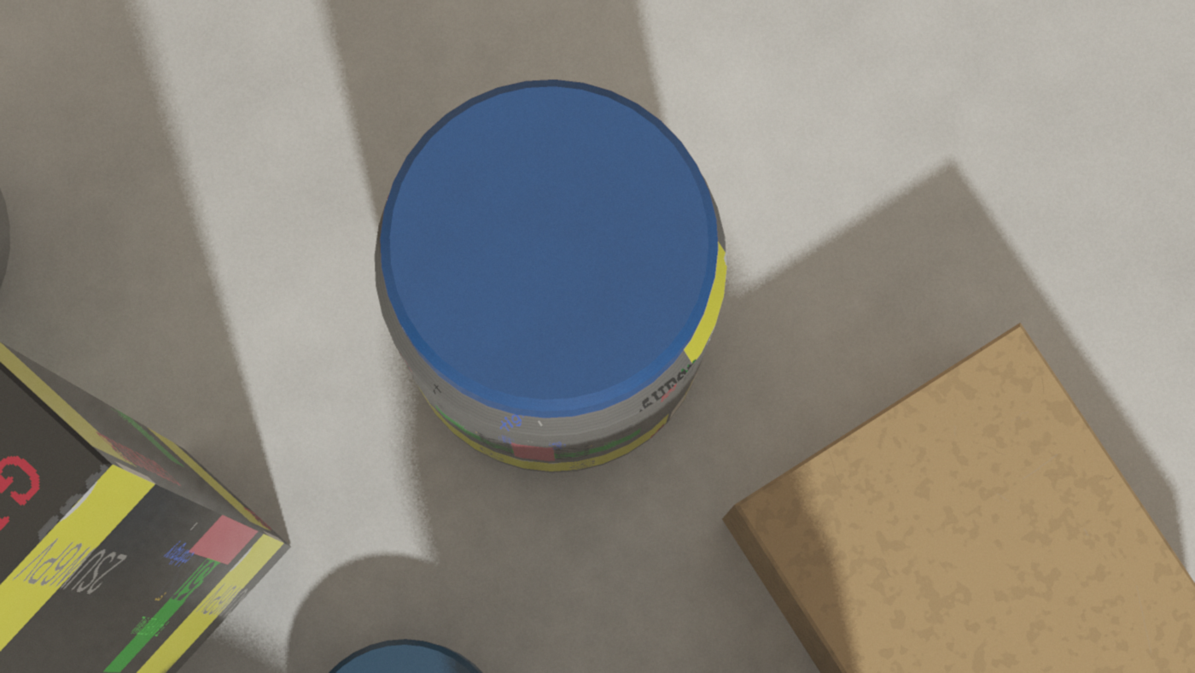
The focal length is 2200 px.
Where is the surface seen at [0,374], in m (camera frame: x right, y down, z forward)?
(-0.087, 0.006, 0.320)

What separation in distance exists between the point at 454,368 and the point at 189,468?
0.077m

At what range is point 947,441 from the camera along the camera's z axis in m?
0.476

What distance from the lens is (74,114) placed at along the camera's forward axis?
532 millimetres

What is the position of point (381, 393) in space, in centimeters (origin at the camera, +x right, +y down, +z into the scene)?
(-5.1, 1.3, 52.2)

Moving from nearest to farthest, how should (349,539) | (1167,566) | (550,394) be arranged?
(550,394)
(1167,566)
(349,539)

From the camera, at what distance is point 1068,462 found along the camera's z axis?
0.476 meters

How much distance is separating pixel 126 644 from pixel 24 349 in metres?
0.116

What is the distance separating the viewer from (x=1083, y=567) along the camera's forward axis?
1.550 ft

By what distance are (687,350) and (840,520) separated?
0.062 meters

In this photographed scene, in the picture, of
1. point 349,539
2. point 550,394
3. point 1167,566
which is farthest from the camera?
point 349,539

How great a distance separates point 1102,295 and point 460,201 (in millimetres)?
181

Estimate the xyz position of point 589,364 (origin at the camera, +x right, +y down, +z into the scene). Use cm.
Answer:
(-0.2, 0.5, 41.9)

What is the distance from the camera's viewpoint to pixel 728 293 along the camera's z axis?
526 mm

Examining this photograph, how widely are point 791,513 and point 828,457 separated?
0.015 metres

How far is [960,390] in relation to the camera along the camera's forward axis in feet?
1.568

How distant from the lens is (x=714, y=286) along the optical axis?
0.440m

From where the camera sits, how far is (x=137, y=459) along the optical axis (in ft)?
1.210

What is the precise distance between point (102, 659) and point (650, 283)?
5.04 inches

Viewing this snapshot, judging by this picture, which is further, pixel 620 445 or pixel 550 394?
pixel 620 445

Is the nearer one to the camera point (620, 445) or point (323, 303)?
point (620, 445)

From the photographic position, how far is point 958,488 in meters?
0.475
